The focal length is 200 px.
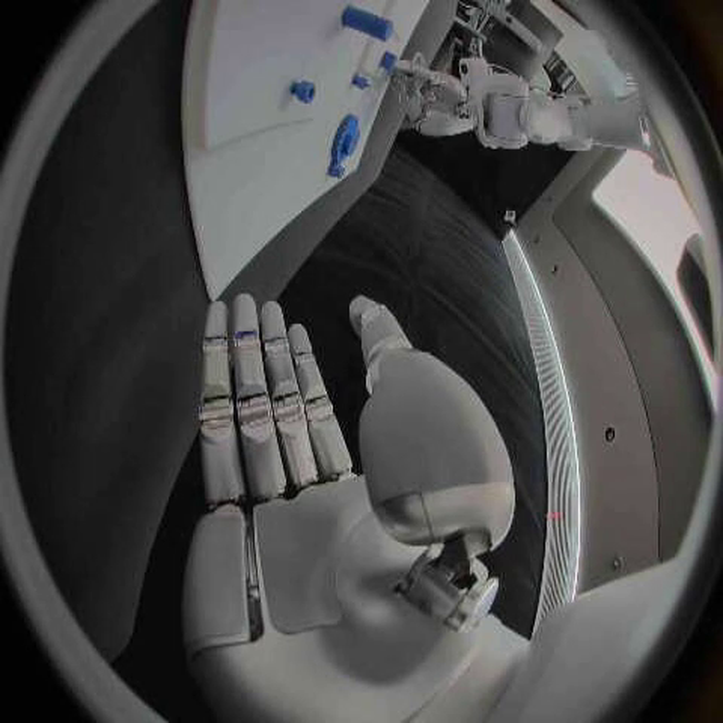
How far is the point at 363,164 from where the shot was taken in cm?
44.6

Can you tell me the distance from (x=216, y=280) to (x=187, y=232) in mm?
52

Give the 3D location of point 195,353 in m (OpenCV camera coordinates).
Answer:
(-0.162, -0.006, 0.165)

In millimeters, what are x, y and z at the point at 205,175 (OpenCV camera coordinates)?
(-93, -92, 84)

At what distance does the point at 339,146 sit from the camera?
0.698 feet

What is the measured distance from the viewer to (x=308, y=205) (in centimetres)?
25.6

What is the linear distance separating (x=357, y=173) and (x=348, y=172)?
124 mm

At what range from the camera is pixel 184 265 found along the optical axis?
0.361 ft

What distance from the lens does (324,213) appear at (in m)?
0.372

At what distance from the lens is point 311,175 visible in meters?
0.213

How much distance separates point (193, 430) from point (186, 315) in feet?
0.482

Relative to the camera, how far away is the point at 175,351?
13.4cm

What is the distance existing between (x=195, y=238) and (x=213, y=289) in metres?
0.048

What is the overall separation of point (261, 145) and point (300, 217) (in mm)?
173

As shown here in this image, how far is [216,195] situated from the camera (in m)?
0.101

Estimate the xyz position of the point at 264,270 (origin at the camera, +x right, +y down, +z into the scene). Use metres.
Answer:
(-0.127, -0.100, 0.251)

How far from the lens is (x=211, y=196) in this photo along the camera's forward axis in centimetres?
9.8
